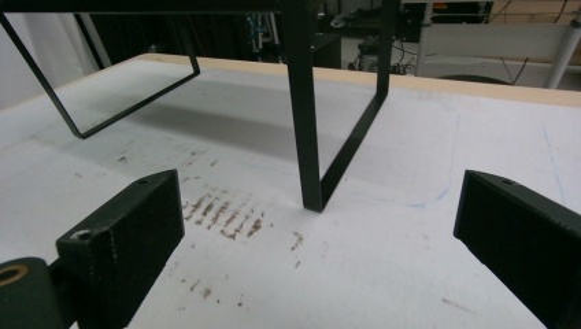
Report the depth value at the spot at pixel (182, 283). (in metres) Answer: 0.186 m.
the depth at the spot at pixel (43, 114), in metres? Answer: About 0.422 m from the camera.
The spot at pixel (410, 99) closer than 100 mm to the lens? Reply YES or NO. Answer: NO
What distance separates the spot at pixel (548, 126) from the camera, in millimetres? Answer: Depth: 274 mm.
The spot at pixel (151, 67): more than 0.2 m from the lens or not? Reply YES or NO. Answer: YES
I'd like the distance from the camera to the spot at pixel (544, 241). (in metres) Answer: Roughly 0.066 m.
